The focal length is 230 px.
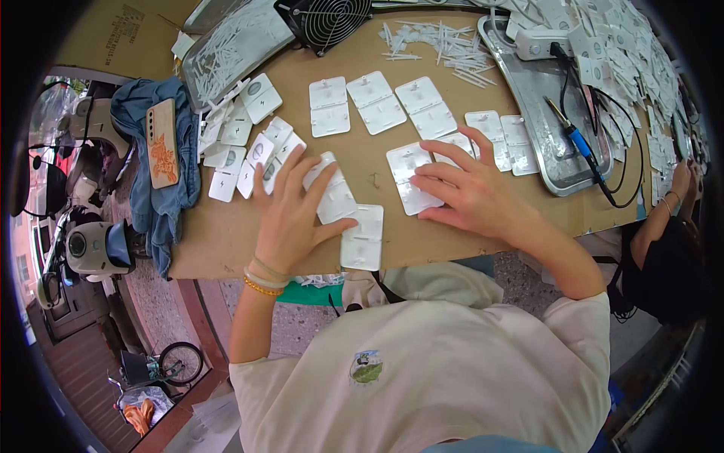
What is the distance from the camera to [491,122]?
0.259 metres

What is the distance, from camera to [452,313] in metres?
0.307

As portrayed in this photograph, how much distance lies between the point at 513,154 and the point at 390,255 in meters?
0.225

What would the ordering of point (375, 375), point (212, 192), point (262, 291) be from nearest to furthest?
1. point (375, 375)
2. point (262, 291)
3. point (212, 192)

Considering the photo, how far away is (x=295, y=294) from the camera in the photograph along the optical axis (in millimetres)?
1037

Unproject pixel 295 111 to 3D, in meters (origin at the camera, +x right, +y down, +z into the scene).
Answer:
(-0.099, -0.166, 0.288)

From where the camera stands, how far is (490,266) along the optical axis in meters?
0.453

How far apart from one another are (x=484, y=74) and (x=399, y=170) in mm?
206

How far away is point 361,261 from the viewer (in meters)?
0.309

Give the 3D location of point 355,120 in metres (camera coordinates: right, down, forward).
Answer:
(-0.013, -0.143, 0.283)

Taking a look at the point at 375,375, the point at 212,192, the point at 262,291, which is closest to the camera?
the point at 375,375

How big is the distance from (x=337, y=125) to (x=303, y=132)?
0.048 metres

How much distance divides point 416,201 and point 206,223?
1.137ft

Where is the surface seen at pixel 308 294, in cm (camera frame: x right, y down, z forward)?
(-27.0, 31.5, 104.7)

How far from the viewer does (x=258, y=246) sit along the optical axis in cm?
26.4

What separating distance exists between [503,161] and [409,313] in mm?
256

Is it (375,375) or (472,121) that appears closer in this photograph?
(375,375)

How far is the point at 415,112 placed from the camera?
0.270 meters

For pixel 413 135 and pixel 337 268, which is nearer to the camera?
pixel 413 135

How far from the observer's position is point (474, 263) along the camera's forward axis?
0.440m

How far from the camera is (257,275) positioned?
26.1 centimetres

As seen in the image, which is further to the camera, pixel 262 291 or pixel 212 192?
pixel 212 192

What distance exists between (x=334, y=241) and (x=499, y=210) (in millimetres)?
210
